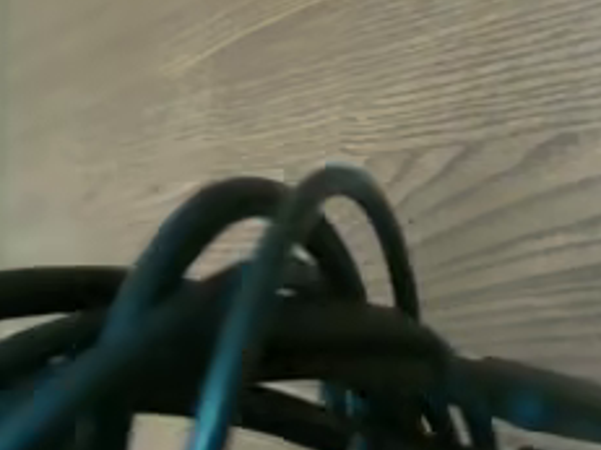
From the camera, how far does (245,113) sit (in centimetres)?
52.3

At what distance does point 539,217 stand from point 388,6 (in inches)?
5.40

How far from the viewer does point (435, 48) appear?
0.402 m

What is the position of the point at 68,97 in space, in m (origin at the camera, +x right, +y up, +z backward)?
(-0.207, 0.114, -0.733)

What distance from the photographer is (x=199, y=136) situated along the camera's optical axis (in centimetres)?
56.4

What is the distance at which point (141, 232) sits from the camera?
2.046 ft

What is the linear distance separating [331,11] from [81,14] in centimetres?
33.9

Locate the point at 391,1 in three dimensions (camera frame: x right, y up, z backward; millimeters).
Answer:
(45, 114, -423)

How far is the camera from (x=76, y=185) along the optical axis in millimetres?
713

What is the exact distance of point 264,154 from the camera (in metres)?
0.508

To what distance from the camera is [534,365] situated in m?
0.361

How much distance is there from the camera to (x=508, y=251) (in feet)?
1.215

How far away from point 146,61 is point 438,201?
305 millimetres

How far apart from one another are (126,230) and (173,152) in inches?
3.42

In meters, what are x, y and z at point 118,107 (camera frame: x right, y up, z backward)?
(-0.146, 0.094, -0.659)

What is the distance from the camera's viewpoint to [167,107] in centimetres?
59.5
